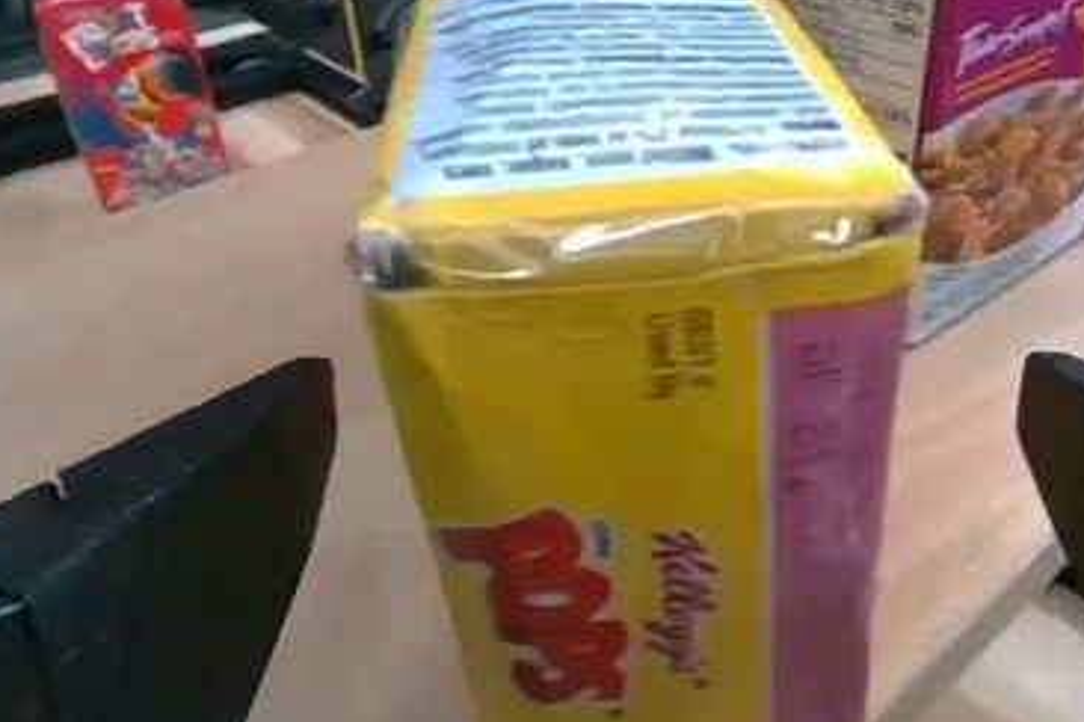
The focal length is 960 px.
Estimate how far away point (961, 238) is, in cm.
16.4
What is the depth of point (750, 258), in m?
0.07
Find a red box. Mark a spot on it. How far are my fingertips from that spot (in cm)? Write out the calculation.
Where the fingertips would meet: at (689, 390), depth ≈ 10.9 cm
Red box: at (111, 19), depth ≈ 50.0 cm
Ahead = object depth − fingertip depth = 50.0 − 10.9 = 39.1 cm
Right of the fingertips ≈ -26.6 cm
Down from the fingertips ≈ -12.8 cm
Straight-line distance = √(ahead² + right² + down²) = √(39.1² + (-26.6)² + (-12.8)²) = 49.0 cm
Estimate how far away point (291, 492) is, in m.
0.09
